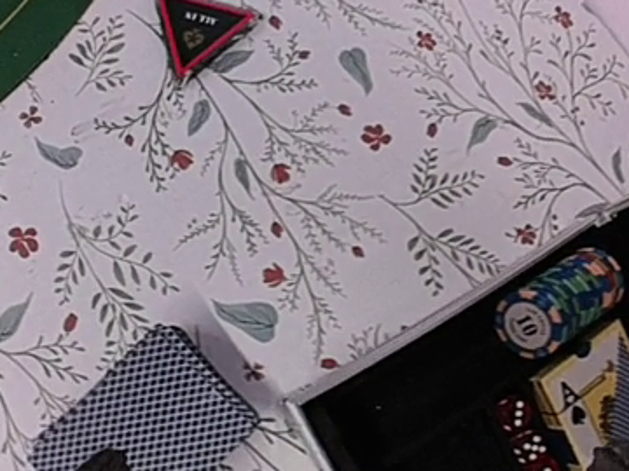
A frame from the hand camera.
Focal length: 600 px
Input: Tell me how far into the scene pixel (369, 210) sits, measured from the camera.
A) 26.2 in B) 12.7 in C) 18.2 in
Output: B) 12.7 in
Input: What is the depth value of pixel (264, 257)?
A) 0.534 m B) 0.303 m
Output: B) 0.303 m
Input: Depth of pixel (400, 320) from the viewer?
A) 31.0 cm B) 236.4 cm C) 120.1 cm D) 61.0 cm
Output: A) 31.0 cm
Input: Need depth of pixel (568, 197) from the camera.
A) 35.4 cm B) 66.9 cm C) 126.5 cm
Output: A) 35.4 cm
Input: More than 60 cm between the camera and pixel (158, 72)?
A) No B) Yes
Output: A) No
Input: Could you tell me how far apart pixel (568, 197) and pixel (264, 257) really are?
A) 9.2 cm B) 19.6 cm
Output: B) 19.6 cm
